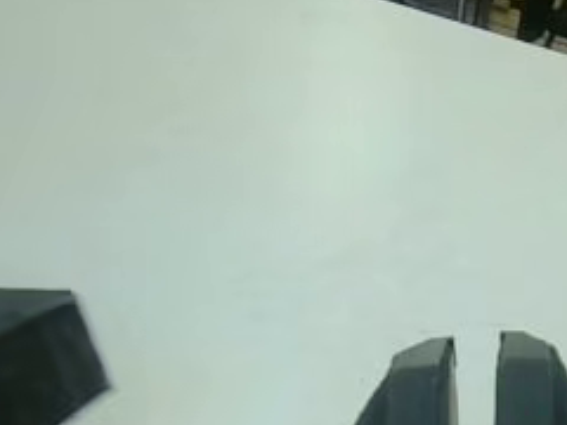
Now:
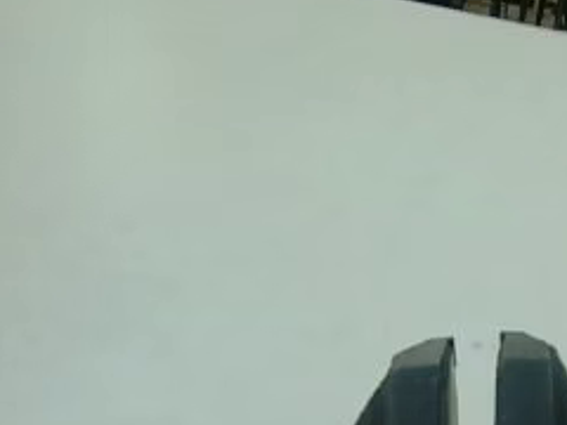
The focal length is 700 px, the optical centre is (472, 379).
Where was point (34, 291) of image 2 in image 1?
[337, 334]
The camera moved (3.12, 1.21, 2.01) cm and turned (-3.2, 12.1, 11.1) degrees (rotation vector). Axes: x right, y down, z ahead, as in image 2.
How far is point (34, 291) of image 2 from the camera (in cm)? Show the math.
Same point in image 1: (337, 334)
Lens distortion: small
Corrected for the turn = (337, 334) rotated by (3.2, -12.1, -11.1) degrees = (164, 334)
Disparity in x = 164 - 34 = 130 px
Pixels from centre = 164 - 472 = -308 px
Depth = (focal length * move right - pixels from centre * move ahead) / disparity = (700 * 3.12 - (-308) * 2.01) / 130 = (2184 - (-619.08)) / 130 = 2803.08 / 130 = 21.6 cm
